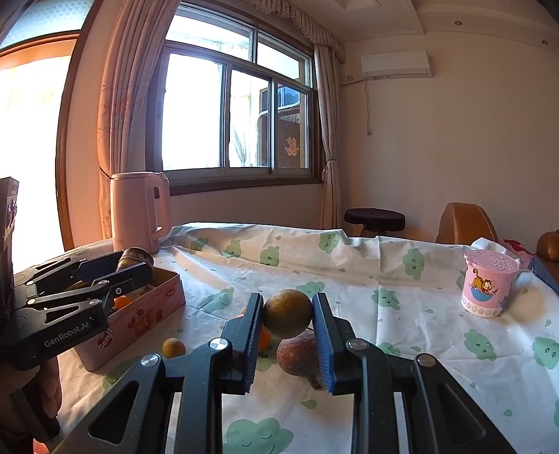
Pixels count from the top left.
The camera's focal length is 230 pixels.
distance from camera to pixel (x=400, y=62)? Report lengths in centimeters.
The camera is 176 centimetres from pixel (x=400, y=62).
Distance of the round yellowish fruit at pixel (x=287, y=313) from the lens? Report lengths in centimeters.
Depth: 11 centimetres.
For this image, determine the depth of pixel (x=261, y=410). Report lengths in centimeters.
The camera is 15 centimetres from pixel (x=261, y=410).
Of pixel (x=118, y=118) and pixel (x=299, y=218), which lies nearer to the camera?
The closer one is pixel (x=118, y=118).
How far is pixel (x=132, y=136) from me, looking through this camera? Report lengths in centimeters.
It's 95 centimetres away.
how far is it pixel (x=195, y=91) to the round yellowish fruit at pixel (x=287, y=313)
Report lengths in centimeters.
It's about 171 centimetres.
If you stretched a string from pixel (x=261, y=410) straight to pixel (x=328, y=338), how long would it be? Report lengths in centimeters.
The distance is about 14 centimetres.
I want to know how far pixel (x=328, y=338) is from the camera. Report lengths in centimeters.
It's 8 centimetres away.
